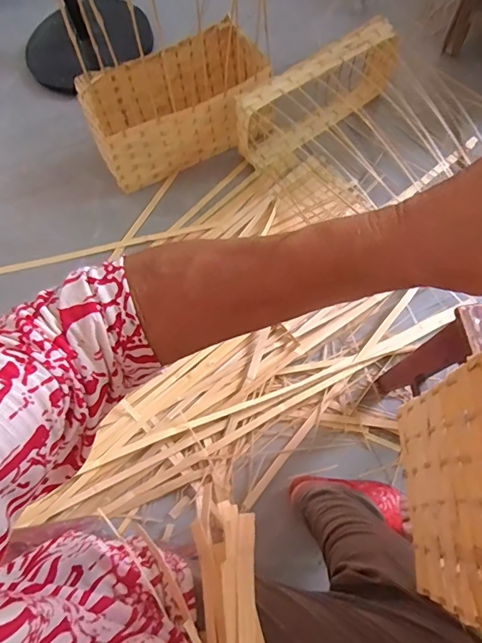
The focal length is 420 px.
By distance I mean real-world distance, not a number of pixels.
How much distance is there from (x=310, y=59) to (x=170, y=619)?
1.08 m

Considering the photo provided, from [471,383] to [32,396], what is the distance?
11.79 inches

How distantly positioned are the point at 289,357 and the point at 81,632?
618mm

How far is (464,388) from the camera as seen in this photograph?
0.33m

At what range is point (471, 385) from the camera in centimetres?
31.8

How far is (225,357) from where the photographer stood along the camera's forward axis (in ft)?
2.87

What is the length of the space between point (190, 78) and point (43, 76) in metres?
0.55

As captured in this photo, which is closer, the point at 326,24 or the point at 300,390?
the point at 300,390

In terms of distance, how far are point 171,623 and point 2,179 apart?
3.866 feet

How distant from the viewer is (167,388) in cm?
85.5

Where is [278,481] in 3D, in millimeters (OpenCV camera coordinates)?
(73, 312, 818)

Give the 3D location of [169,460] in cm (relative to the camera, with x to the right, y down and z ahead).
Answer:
(-14.1, 27.3, 82.8)

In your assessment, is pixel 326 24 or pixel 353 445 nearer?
pixel 353 445

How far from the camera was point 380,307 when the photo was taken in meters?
0.92

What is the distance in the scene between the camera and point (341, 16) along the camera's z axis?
1312mm

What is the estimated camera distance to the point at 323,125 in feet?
3.63

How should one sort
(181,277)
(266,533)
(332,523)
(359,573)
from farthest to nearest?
(266,533) > (332,523) > (359,573) > (181,277)

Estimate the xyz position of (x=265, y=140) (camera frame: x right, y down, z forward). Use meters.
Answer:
(0.065, -0.477, 1.109)

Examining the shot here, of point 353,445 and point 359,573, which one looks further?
point 353,445

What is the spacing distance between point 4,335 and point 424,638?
41.7cm

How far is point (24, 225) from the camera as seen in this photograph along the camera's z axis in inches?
47.20

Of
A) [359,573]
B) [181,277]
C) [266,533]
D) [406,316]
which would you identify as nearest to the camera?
[181,277]

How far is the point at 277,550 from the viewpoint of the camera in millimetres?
786
